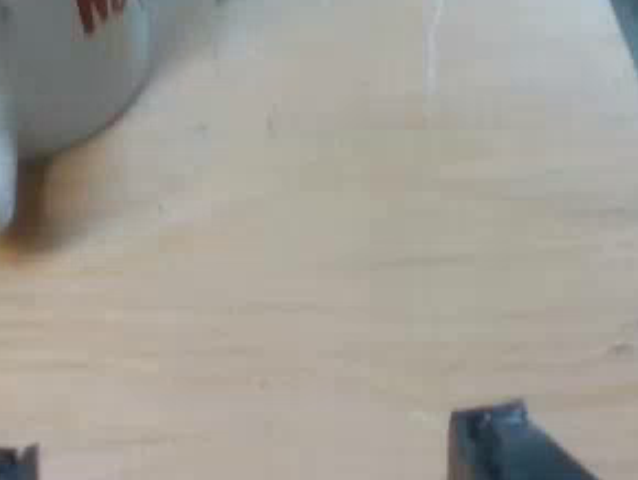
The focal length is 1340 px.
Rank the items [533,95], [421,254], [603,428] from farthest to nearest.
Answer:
[533,95]
[421,254]
[603,428]

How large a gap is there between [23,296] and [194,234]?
1.90 inches

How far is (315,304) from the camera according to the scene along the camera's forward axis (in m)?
0.34

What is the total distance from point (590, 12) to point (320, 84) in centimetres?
8.3

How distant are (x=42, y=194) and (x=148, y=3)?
77 mm

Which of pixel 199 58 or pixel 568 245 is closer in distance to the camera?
pixel 568 245

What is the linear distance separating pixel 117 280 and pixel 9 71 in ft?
0.20

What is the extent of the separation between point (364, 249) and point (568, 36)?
9.6 cm

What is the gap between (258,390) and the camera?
1.086 ft

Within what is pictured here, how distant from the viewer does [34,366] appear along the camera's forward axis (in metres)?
0.34

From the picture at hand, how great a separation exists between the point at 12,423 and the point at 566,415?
134 millimetres

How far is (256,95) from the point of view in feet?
1.27

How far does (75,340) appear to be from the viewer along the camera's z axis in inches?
13.38

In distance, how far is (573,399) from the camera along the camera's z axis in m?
0.33

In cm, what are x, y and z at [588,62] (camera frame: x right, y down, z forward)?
(7.6, -5.1, 39.1)

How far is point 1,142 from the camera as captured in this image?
0.34 m

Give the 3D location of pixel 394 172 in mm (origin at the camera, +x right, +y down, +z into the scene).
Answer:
(21, -18, 370)

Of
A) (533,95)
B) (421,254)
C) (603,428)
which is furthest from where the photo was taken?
(533,95)

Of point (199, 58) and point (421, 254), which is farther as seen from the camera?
point (199, 58)

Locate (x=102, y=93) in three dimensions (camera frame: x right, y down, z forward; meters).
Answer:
(-0.059, -0.040, 0.365)

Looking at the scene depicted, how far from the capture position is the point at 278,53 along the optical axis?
0.40 meters

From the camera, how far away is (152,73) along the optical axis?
1.283ft
